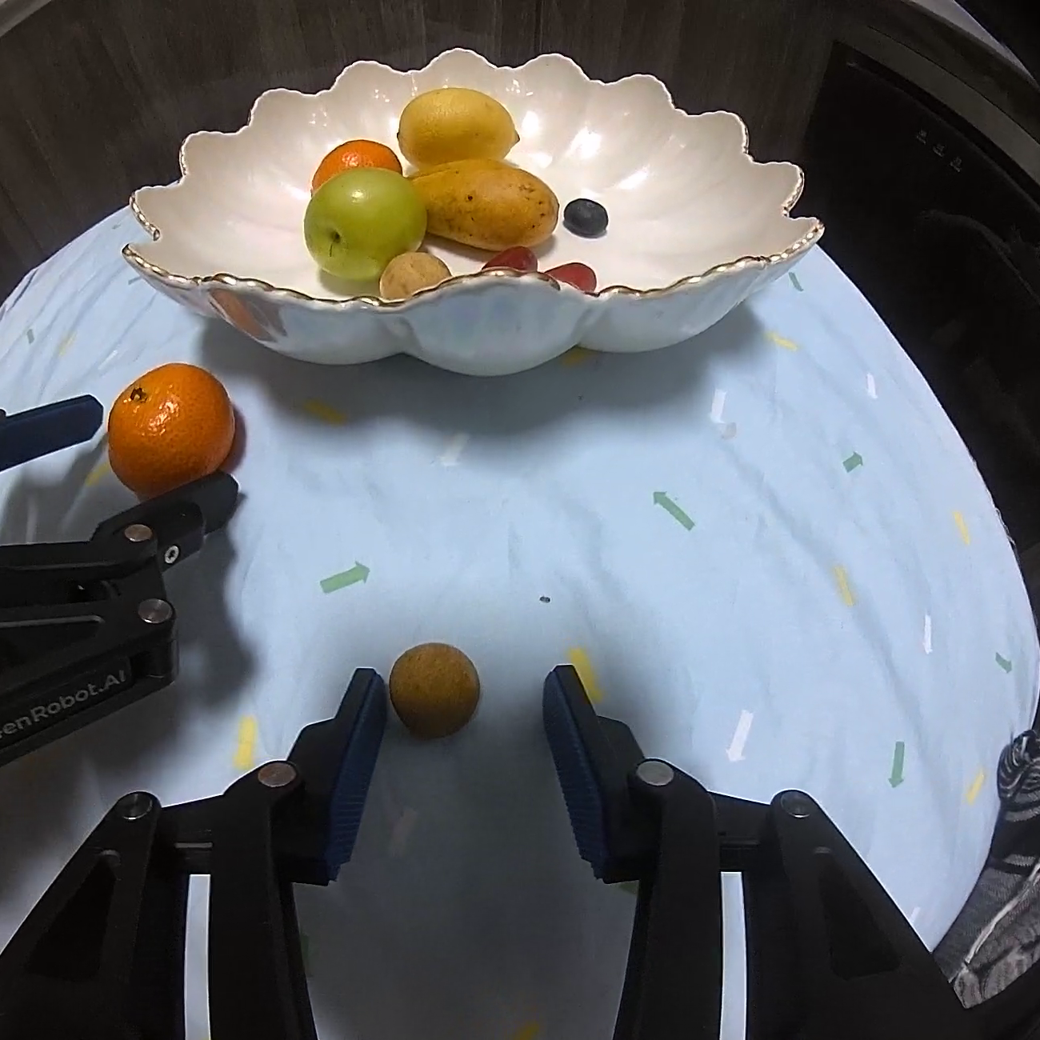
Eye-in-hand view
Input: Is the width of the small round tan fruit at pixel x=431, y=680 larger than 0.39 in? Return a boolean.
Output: True
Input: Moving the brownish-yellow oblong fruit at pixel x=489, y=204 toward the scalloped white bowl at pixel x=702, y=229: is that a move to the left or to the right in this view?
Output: Right.
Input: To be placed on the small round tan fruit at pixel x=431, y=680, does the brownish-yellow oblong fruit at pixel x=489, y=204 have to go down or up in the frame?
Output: Down.
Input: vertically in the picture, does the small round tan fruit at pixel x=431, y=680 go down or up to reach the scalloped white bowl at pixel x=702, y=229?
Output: Up.
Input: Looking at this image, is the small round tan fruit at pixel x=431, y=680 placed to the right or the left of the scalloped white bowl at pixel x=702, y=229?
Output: Left.
